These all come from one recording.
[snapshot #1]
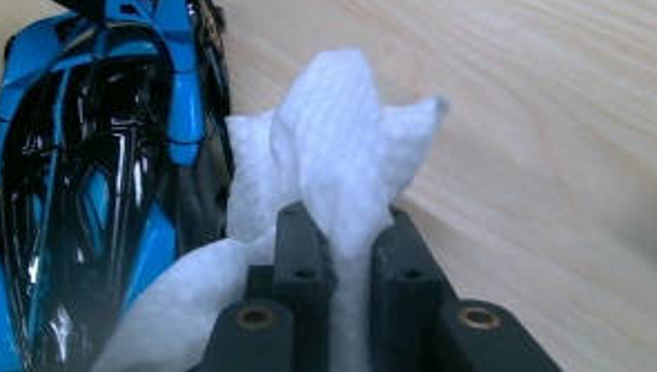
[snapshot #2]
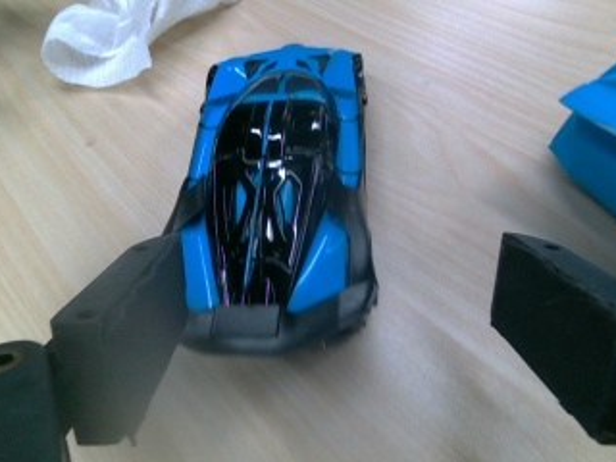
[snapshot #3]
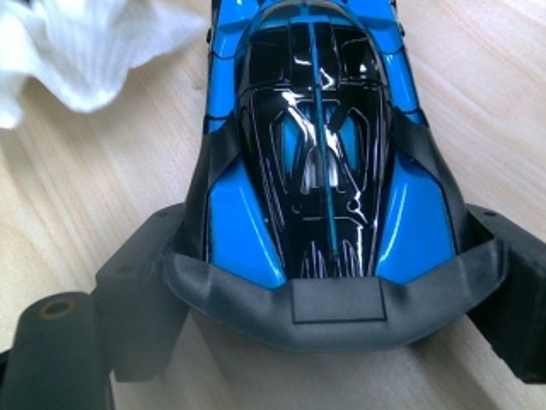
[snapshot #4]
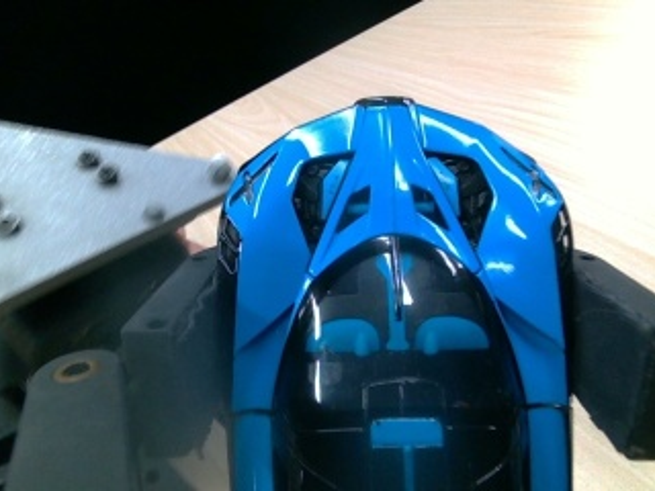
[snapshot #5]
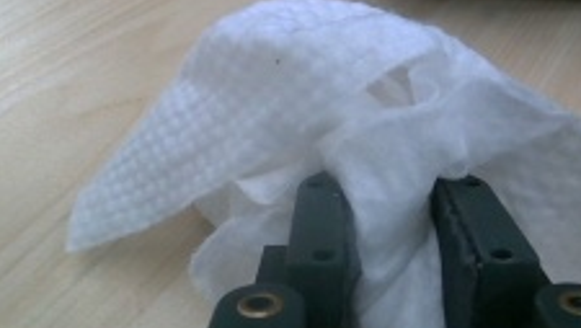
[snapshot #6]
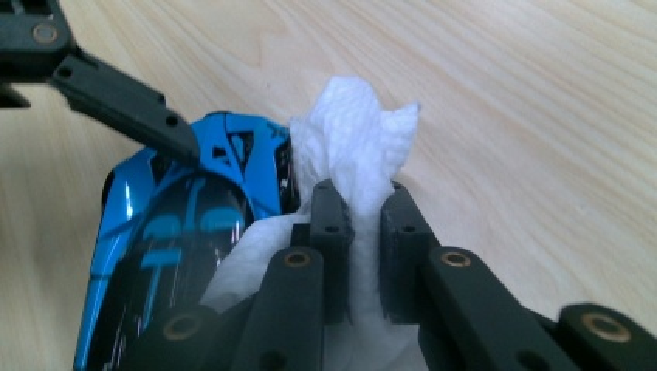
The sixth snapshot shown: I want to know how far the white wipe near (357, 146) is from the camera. About 0.083 m.
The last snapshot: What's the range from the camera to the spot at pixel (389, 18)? That's 0.158 m.
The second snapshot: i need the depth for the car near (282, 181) It's roughly 0.130 m from the lens.
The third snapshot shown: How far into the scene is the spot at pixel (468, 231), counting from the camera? Roughly 0.073 m.
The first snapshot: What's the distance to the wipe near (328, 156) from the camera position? The camera is 0.086 m from the wipe near (328, 156).
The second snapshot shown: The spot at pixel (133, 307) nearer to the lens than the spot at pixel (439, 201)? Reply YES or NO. YES.
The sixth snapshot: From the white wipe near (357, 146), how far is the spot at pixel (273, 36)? approx 0.113 m
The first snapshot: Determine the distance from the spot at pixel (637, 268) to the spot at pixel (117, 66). Looks like 0.131 m.
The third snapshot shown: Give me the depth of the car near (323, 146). 0.089 m.
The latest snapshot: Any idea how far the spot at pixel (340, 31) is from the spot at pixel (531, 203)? About 0.113 m.
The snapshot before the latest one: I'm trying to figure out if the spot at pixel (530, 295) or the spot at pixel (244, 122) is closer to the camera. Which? I'd say the spot at pixel (530, 295).
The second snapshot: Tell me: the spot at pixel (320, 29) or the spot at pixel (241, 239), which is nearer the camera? The spot at pixel (241, 239) is closer to the camera.
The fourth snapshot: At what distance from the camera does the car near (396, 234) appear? It's 0.072 m away.
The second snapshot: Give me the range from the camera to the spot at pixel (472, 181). I'd estimate 0.159 m.
